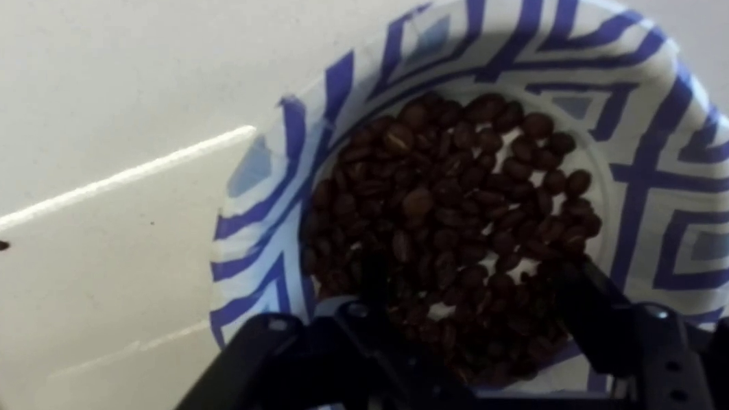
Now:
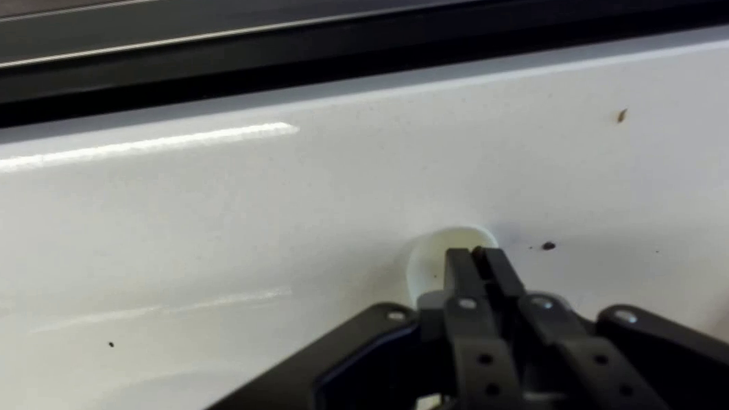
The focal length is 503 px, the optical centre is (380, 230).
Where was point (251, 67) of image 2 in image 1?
out of view
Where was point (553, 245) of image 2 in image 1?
[7, 244]
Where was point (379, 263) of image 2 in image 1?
out of view
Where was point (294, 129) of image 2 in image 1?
out of view
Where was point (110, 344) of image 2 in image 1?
out of view
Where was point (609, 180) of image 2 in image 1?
[21, 148]
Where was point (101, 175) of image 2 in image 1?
out of view
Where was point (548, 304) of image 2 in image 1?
on the gripper
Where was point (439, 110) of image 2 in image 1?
out of view
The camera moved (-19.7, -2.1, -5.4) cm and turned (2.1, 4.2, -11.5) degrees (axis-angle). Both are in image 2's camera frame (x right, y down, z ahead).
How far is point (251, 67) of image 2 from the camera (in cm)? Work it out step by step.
In image 1: out of view, so can't triangulate
Depth by eye ≈ 22.0 cm
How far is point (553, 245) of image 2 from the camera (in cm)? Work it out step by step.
In image 1: (7, 244)
Lens distortion: small
Corrected for the turn = (7, 244) rotated by (-2.1, -4.2, 11.5) degrees = (-50, 181)
Disparity in x = -50 - 553 = -603 px
Pixels from centre = -50 - 380 = -430 px
Depth = (focal length * move right - pixels from centre * move ahead) / disparity = (503 * (-19.7) - (-430) * (-5.4)) / (-603) = (-9909.1 - 2322) / (-603) = -12231.1 / (-603) = 20.3 cm
